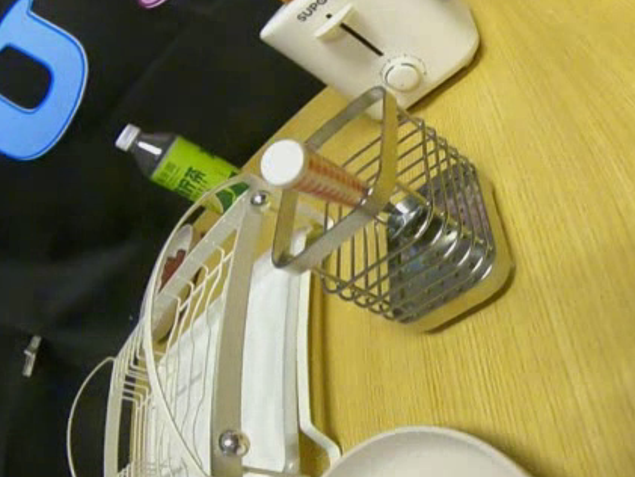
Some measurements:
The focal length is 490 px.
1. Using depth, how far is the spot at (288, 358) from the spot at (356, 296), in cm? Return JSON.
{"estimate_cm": 11.6}
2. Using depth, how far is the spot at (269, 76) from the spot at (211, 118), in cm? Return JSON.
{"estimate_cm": 12.5}
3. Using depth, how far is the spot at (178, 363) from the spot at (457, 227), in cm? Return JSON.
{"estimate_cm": 45.5}
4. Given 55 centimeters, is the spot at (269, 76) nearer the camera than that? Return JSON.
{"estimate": false}
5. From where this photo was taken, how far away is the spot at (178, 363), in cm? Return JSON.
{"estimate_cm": 55.8}
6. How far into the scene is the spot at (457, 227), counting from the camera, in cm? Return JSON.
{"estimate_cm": 19.9}
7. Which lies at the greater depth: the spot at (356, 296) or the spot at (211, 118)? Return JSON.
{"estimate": "spot at (211, 118)"}
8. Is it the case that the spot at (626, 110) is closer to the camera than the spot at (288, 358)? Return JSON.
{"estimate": true}
